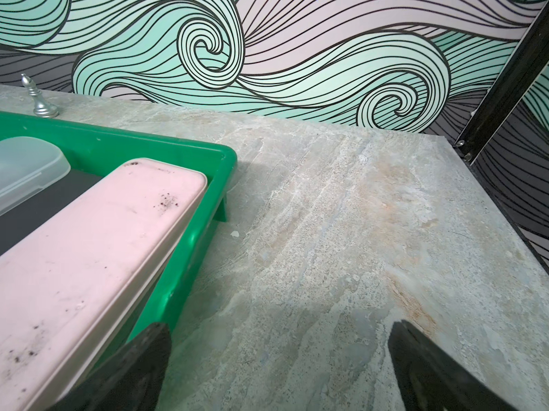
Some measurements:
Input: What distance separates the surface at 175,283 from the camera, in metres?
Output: Depth: 0.13 metres.
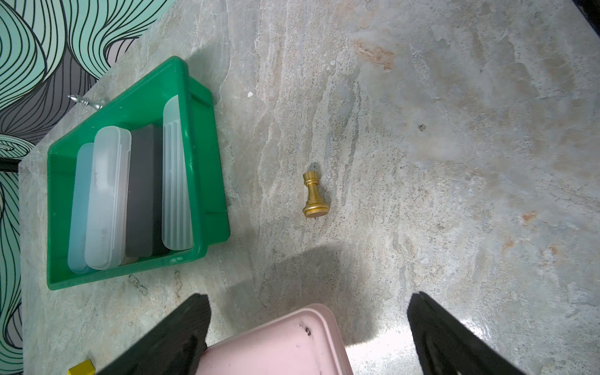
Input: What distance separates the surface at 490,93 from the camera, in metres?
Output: Depth: 0.19 metres.
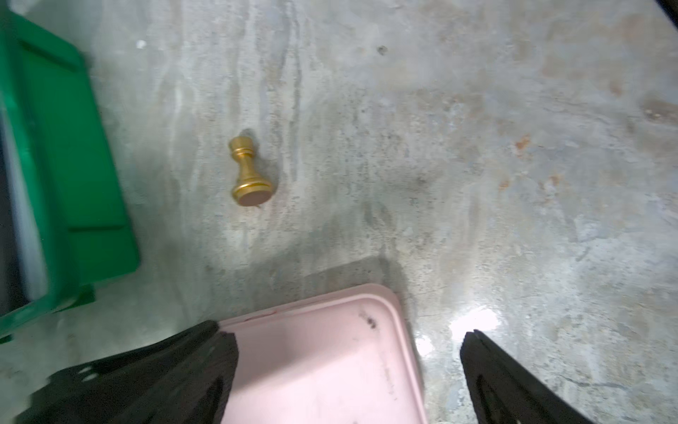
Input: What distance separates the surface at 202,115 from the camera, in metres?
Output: Depth: 0.20 metres.
